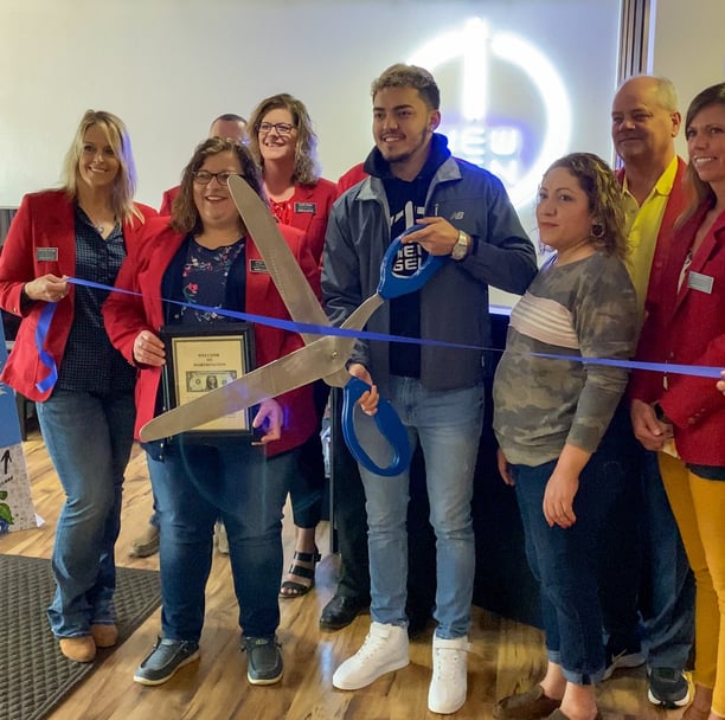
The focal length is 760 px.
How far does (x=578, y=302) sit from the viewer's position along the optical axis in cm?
158

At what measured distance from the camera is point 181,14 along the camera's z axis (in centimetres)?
457

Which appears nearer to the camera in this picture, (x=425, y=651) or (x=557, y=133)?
(x=425, y=651)

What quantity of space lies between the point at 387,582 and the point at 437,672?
252mm

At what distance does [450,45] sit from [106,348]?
3130 mm

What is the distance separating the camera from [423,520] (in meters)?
2.23

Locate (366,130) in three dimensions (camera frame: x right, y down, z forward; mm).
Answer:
(25, -1360, 4508)

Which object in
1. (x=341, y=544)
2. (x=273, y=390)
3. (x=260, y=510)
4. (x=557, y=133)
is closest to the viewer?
(x=273, y=390)

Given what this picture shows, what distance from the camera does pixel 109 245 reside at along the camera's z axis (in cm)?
198

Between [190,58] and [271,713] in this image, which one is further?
[190,58]

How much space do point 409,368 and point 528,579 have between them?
838mm

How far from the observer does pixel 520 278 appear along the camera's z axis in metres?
1.78

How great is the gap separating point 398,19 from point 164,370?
3324mm

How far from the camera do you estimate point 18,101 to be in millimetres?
4852

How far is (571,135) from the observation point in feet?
13.9

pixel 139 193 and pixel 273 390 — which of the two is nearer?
pixel 273 390

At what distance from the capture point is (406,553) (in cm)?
207

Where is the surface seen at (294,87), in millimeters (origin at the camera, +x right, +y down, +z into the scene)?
(-408, -1635, 4551)

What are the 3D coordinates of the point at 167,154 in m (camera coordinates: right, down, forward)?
(-1.22, -1.29, 4.76)

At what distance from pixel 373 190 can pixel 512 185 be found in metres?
2.66

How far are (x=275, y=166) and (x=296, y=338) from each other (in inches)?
33.1

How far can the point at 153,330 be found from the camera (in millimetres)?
1855

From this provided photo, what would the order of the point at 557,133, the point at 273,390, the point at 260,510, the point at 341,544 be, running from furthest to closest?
the point at 557,133 → the point at 341,544 → the point at 260,510 → the point at 273,390
